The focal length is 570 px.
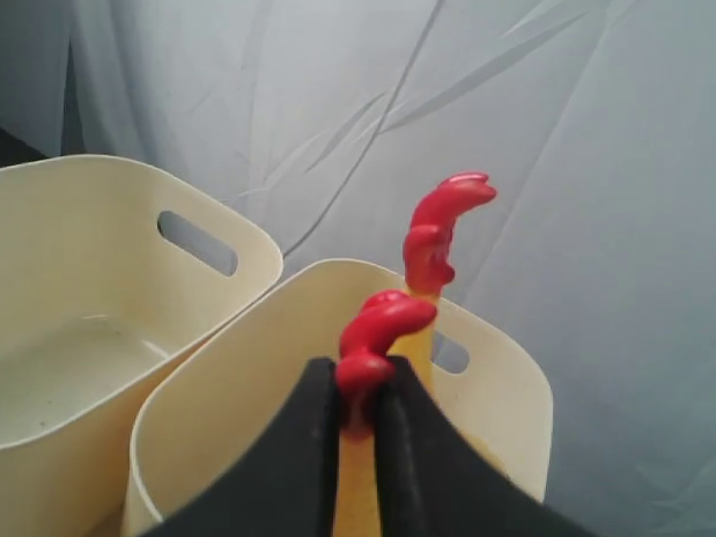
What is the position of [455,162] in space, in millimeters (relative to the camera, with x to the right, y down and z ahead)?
(88, -96, 512)

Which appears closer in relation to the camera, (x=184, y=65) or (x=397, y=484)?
(x=397, y=484)

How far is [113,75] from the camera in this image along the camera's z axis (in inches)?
30.44

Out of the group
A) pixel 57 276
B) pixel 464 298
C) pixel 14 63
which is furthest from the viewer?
pixel 14 63

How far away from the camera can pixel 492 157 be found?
0.50 metres

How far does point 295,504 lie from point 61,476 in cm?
23.3

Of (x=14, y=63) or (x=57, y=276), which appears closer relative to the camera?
(x=57, y=276)

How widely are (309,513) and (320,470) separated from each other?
1.2cm

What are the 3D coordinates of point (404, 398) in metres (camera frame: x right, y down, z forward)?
(0.008, 0.022, 0.096)

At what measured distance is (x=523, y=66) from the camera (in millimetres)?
458

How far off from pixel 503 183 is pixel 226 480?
46.0cm

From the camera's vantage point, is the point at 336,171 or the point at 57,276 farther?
the point at 336,171

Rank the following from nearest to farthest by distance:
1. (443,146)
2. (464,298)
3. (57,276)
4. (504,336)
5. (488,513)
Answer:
(488,513) → (504,336) → (57,276) → (443,146) → (464,298)

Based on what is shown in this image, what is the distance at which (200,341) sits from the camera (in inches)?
11.56

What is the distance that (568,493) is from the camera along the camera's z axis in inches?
22.93

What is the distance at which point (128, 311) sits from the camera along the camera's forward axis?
0.47 m

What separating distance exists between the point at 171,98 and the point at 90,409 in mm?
509

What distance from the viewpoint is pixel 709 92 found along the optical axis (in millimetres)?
412

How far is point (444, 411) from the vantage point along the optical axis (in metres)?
0.44

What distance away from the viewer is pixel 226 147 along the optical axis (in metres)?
0.64

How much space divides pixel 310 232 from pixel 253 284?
220mm

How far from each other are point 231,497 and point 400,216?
0.50m

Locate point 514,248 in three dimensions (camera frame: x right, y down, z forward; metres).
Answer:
(0.142, -0.019, 0.518)
